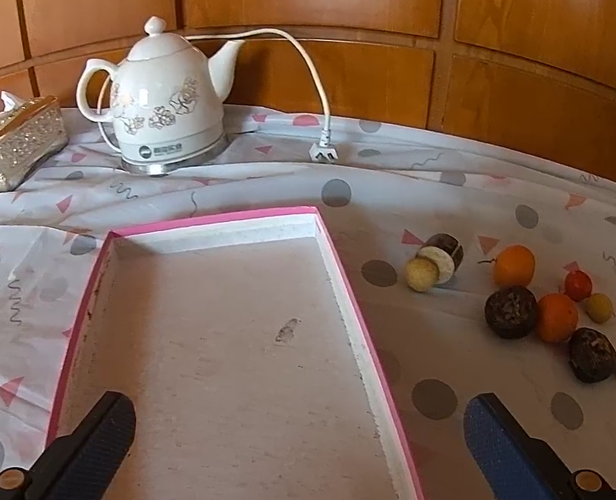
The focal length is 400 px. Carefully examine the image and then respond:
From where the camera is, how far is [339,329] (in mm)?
267

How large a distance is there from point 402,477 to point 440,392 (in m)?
0.076

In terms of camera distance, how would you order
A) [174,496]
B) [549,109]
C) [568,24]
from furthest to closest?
[549,109], [568,24], [174,496]

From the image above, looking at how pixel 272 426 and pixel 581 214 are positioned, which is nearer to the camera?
pixel 272 426

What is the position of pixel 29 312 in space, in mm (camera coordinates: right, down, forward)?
(-241, 50, 276)

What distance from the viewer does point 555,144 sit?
48.1 centimetres

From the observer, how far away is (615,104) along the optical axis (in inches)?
16.25

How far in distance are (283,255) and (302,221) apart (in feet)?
0.114

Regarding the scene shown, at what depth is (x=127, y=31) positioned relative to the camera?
1.750 feet

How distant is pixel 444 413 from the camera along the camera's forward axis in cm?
21.8

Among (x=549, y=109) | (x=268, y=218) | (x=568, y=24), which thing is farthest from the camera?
(x=549, y=109)

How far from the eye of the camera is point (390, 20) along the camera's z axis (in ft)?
1.482

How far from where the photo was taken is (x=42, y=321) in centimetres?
27.0

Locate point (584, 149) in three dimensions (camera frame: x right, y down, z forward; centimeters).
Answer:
(40.9, -15.6, 46.8)

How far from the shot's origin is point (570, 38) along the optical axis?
0.387 m

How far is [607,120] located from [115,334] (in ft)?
2.145

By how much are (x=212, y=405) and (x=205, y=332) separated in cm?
6.0

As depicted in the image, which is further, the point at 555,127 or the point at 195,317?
the point at 555,127

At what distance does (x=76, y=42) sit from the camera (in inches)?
21.90

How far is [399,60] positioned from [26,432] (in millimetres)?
568

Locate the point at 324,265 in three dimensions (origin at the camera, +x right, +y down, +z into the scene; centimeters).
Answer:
(1.4, 1.3, 32.1)

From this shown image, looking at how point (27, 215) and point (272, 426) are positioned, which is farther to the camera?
point (27, 215)

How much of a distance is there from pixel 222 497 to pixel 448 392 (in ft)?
0.498
